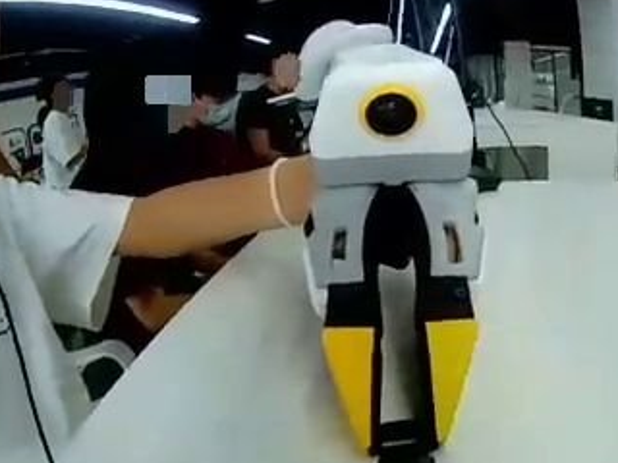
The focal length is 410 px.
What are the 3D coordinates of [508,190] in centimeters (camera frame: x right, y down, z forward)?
(24.9, -6.1, 47.3)

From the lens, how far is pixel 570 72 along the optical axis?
426.3 centimetres

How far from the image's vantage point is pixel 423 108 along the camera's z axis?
17.7cm

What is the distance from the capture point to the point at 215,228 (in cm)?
36.7

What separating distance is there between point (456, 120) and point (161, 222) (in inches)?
12.00

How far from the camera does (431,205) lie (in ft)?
0.640

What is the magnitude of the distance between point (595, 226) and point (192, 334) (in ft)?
1.199

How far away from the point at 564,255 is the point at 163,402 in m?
0.307

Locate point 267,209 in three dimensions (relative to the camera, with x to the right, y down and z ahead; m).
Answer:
(-0.035, -0.019, 0.339)

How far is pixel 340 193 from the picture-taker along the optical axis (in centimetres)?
21.1

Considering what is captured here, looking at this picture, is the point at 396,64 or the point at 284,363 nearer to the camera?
the point at 396,64

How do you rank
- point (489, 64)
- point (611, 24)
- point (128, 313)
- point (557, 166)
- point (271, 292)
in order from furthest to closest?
point (489, 64) > point (611, 24) > point (557, 166) > point (128, 313) > point (271, 292)

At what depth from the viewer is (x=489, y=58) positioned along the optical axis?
4724mm

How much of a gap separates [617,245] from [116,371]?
2.151ft

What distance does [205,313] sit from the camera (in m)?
0.302

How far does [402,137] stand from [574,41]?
5.757 metres

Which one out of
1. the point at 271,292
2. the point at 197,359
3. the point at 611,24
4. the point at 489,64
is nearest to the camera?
the point at 197,359

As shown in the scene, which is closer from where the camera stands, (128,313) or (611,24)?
(128,313)

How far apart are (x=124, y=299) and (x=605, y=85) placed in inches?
190.80

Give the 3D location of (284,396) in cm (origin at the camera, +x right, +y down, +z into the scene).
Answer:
(-1.5, 8.2, 19.4)

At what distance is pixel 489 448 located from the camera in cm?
13.3

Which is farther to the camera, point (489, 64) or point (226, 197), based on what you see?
point (489, 64)

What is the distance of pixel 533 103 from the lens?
4.620 m
